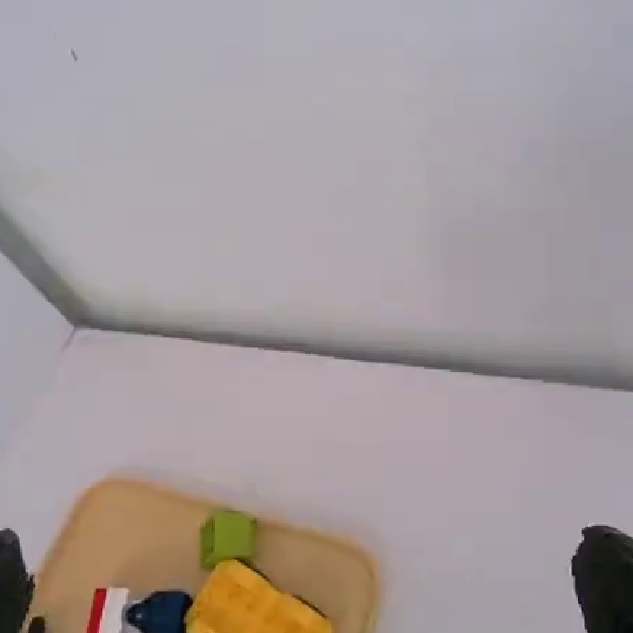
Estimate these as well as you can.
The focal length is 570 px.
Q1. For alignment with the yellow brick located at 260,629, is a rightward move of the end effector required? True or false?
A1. false

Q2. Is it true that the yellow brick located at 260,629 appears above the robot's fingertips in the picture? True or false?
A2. False.

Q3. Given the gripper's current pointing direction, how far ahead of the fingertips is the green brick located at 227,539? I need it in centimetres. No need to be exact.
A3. I'd say 24 centimetres.

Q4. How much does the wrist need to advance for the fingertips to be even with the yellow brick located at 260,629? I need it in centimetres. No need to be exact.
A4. 18 centimetres ahead.

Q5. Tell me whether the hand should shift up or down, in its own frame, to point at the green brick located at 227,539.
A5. Move down.

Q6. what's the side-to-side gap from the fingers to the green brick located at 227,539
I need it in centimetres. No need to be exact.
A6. It comes to 5 centimetres to the left.

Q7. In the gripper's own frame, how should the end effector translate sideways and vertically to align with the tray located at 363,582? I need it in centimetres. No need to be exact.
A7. The gripper should go 4 centimetres to the right and 24 centimetres down.

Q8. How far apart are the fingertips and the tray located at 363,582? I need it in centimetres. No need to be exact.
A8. It measures 32 centimetres.

